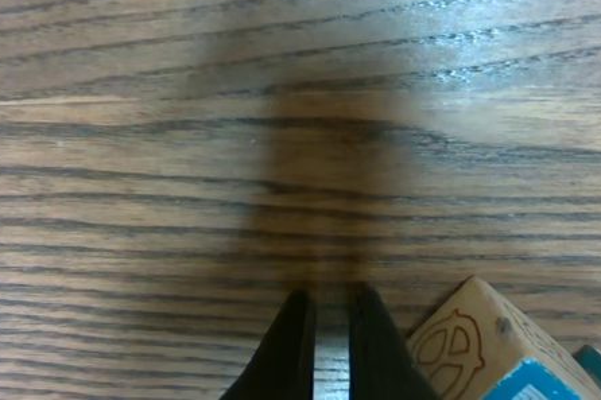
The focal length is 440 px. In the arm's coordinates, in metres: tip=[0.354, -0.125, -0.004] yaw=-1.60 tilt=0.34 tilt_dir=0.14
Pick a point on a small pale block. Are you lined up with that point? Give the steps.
Small pale block: at (488, 357)
Spot straight below the gripper: (322, 307)
Offset right in the image ~ 0.032 m
Offset up in the image ~ -0.001 m
Image right, in the arm's axes = (cos(yaw), sin(yaw)) = (cos(-1.60), sin(-1.60)) = (-0.029, -1.000)
Image up, in the arm's axes = (-sin(yaw), cos(yaw)) = (1.000, -0.029)
Move = offset right * image right + offset up * image up = 0.032 * (-0.029, -1.000) + (-0.001) * (1.000, -0.029) = (-0.002, -0.032) m
Goal = tip + move = (0.354, -0.125) + (-0.002, -0.032) = (0.352, -0.157) m
Length of the move = sqrt((-0.002)**2 + (-0.032)**2) = 0.032 m
Lined up (within 0.02 m)? 0.032 >= 0.02, so no
